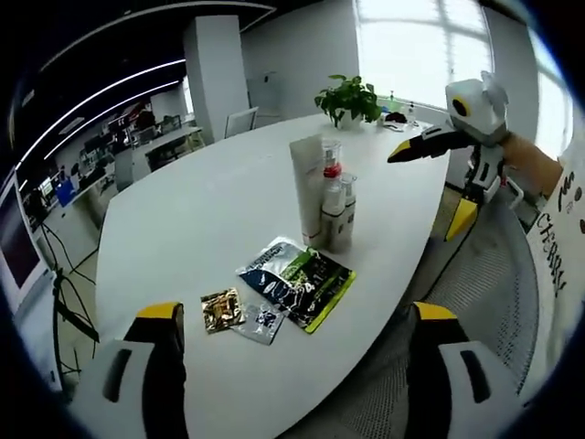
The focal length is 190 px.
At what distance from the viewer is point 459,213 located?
14.3 centimetres

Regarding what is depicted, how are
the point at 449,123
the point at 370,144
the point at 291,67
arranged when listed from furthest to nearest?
the point at 291,67
the point at 370,144
the point at 449,123

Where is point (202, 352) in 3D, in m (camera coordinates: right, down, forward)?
(-0.128, 0.182, 0.193)

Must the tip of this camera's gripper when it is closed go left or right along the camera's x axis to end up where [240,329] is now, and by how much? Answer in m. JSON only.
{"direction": "left", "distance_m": 0.073}

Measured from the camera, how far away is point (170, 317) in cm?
7.1

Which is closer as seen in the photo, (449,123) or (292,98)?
(449,123)

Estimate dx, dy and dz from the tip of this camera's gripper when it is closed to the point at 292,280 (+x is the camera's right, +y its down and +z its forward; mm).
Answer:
(-5, 42, 158)

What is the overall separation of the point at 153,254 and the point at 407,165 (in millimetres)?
796

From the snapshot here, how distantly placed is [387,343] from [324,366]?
88 mm

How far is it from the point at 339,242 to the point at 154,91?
5.784m

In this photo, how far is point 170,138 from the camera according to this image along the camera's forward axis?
1.983 metres

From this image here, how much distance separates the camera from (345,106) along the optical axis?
2.919 ft

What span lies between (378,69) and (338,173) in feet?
8.304

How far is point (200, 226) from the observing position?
1.353 feet

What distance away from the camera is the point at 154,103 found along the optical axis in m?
3.131

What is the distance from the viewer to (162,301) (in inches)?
10.04

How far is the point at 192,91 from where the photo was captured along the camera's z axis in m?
2.195

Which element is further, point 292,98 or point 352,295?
point 292,98

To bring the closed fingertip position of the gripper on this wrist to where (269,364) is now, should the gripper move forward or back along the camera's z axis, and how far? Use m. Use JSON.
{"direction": "forward", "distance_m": 0.061}

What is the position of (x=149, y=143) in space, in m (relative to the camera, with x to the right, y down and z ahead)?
(-2.237, -1.149, 2.133)

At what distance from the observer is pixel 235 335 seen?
0.218 m

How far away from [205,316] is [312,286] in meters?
0.169

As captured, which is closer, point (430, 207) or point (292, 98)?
point (430, 207)

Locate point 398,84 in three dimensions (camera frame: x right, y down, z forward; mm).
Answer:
(1262, -1658, 1710)

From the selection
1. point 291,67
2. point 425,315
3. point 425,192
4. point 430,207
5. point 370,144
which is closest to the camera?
point 425,315

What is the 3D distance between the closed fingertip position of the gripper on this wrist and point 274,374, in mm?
146

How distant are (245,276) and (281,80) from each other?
3.353 m
